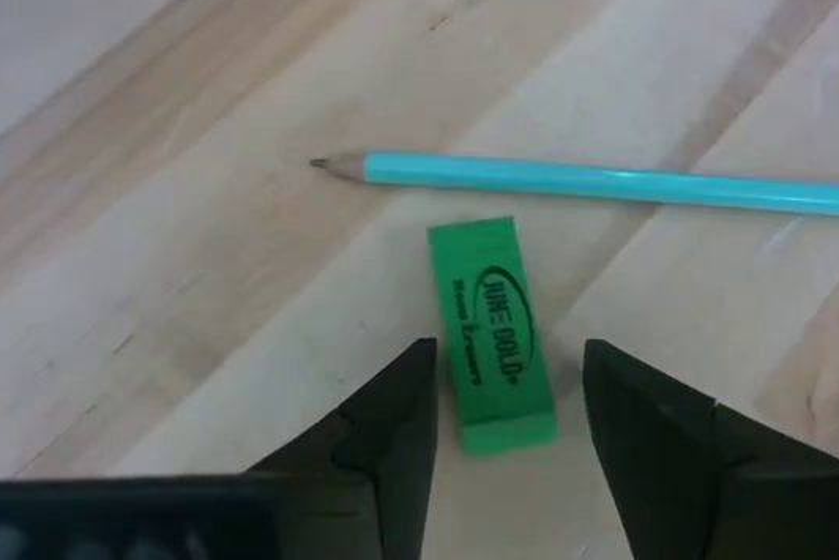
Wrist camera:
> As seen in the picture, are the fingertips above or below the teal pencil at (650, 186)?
Below
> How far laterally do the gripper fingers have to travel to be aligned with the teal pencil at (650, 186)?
1.2in right
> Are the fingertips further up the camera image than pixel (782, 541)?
Yes
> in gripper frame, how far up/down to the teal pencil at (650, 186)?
1.3in up
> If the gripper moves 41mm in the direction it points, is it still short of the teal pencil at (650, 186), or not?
No
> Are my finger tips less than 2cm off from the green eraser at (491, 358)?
Yes
